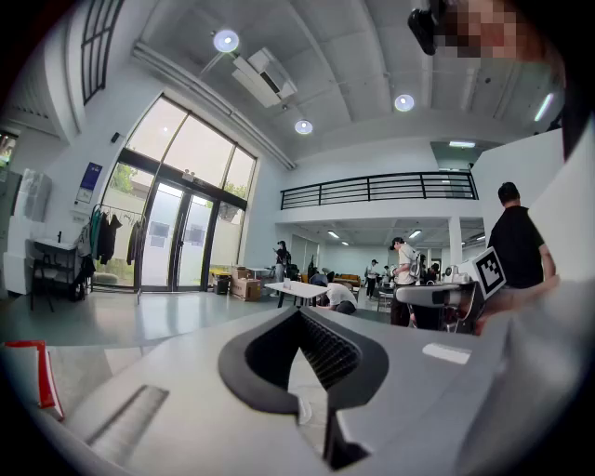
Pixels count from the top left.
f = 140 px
Q: I'd like the distance from the camera to pixel x=299, y=201. I need it in m. Leave out the unit.
A: 4.81
Q: I'd like the distance from the camera to pixel x=414, y=152. I need it in m. Leave out the unit.
A: 3.02
Q: I'd like the distance from the camera to pixel x=196, y=297. I need it in m. Leave out the unit.
A: 2.54
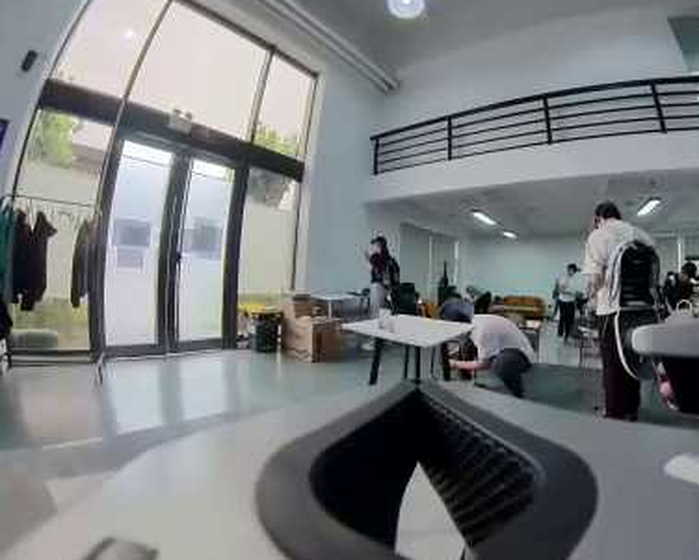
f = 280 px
Q: I'd like the distance from the camera to pixel x=569, y=118. I need it in m. Leave out the unit.
A: 2.55
Q: I'd like the distance from the camera to pixel x=237, y=97. I need it in m. Leave out the unit.
A: 3.39
Q: I'd like the distance from the camera to pixel x=385, y=373. I need it in m. Leave out the unit.
A: 3.07
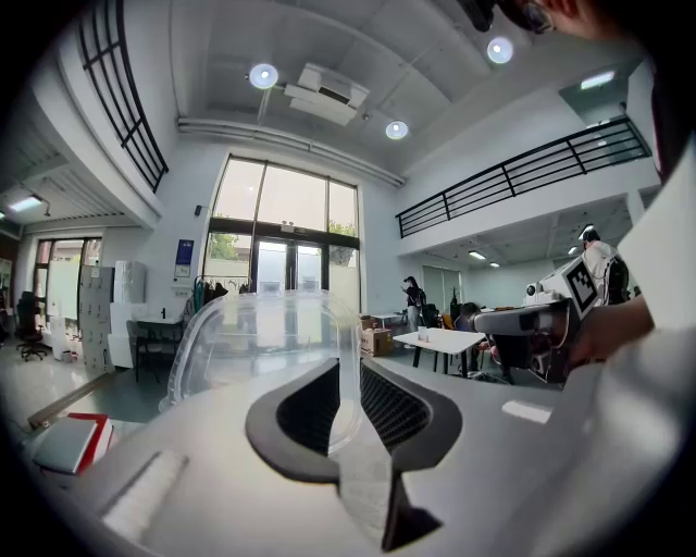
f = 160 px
Q: I'd like the distance from the camera to pixel x=393, y=301. I need it in m. Leave out the unit.
A: 4.37
Q: I'd like the distance from the camera to pixel x=381, y=184. I need it in m. Leave out the unit.
A: 4.71
Q: I'd like the distance from the camera to pixel x=370, y=320. I need it in m. Leave out the unit.
A: 3.55
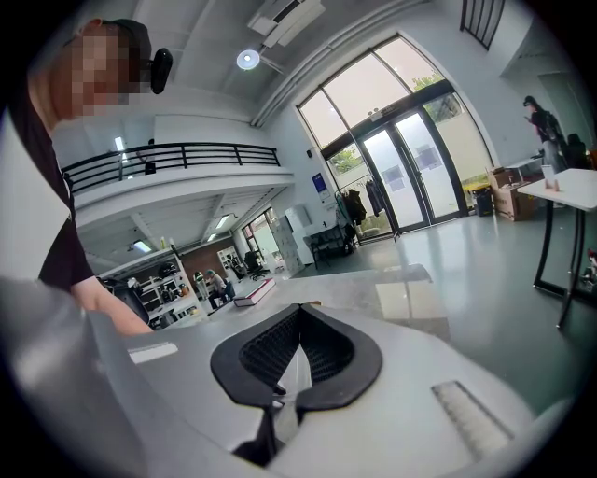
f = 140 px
Q: I'd like the distance from the camera to pixel x=292, y=130. I need it in m. Leave out the unit.
A: 3.42
Q: I'd like the distance from the camera to pixel x=285, y=116. I need it in m. Leave out the unit.
A: 3.39
Q: I'd like the distance from the camera to pixel x=256, y=112. I need it in m. Leave out the unit.
A: 3.71
